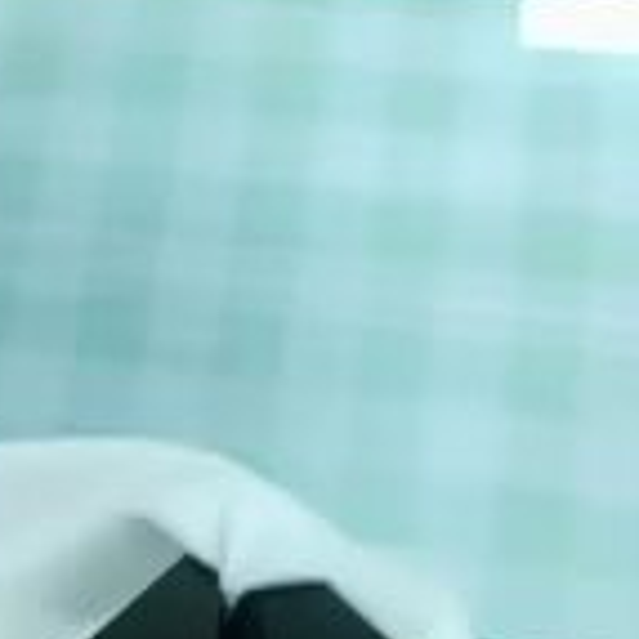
Is the point at (636, 533) in excess of 300 mm from the lens? Yes or no?

Yes

Is the point at (489, 194) less than 200 mm away from where the picture was taken? Yes or no?

No

depth from camera for the point at (426, 471)
Report lengths in millimetres.

Approx. 545 mm

